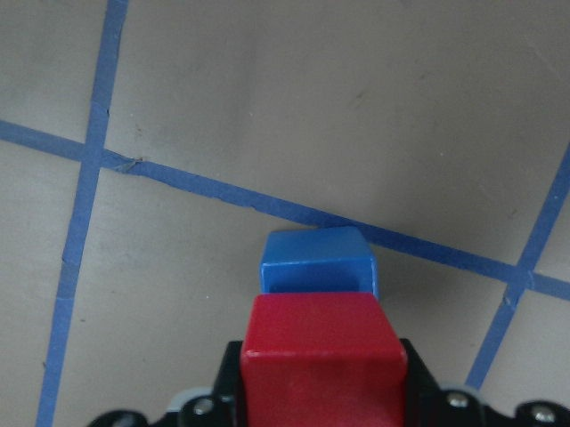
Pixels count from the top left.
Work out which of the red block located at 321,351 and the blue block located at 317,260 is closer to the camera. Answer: The red block.
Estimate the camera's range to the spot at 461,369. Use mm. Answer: Approx. 238 mm.
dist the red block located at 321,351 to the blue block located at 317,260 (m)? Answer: Approx. 0.053 m.
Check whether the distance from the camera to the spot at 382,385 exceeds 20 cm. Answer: No.
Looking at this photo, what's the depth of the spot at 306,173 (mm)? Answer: Approx. 214 mm.
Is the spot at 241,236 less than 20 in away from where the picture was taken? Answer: Yes.
